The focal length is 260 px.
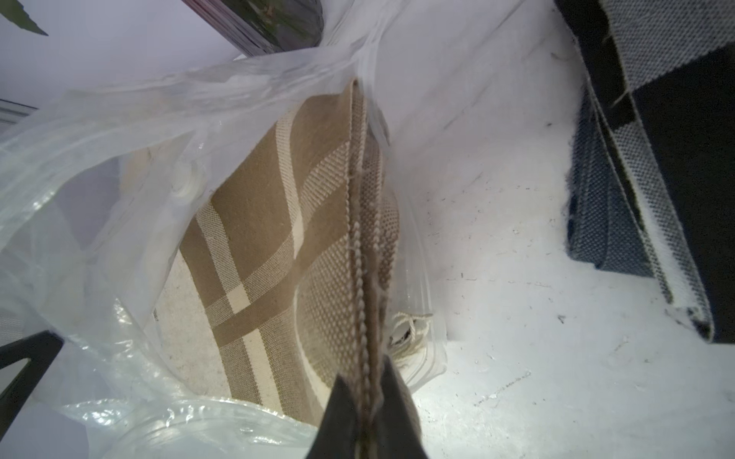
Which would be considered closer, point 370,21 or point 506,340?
point 506,340

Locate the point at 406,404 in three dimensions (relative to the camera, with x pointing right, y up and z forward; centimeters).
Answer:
(1.3, -4.8, 7.3)

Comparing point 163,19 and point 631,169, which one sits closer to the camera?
point 631,169

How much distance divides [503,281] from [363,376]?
0.594 ft

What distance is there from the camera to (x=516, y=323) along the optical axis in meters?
0.21

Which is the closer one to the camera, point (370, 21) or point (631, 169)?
point (631, 169)

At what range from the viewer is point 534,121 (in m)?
0.20

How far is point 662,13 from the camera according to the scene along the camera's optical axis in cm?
13.6

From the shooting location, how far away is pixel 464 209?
0.23m

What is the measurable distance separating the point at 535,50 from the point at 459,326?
0.22 metres

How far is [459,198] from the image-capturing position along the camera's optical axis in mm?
231

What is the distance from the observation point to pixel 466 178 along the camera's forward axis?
8.99 inches

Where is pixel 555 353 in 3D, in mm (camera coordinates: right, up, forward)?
(147, -91, 195)

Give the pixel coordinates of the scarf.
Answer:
[259, 222]

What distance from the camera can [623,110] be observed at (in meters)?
0.15

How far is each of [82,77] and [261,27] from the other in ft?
1.36

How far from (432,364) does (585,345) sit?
4.63 inches

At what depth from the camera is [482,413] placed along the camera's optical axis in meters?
0.22
